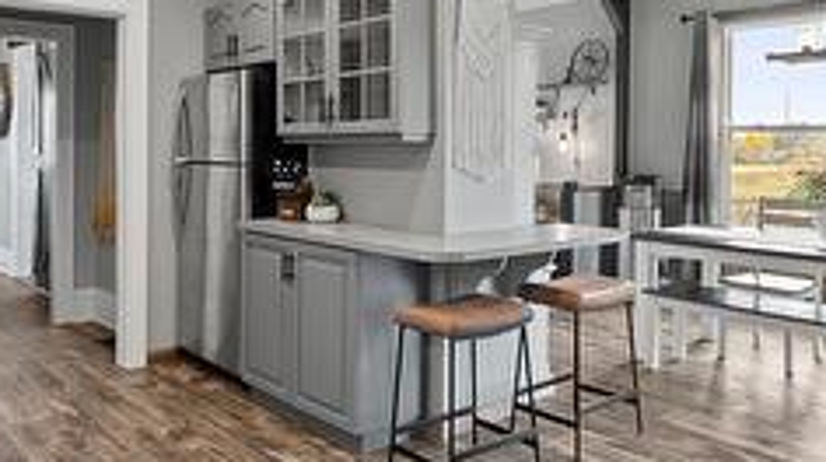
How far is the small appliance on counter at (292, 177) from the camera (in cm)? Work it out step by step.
Edge pixels: (291, 143), (291, 220)
Real size ≈ 40.5 cm
Size in pixels = 220 − 143 = 77 px
Focal length ≈ 800 px
Depth = focal length × real size ÷ size in pixels = 800 × 40.5 ÷ 77 = 420.8 cm
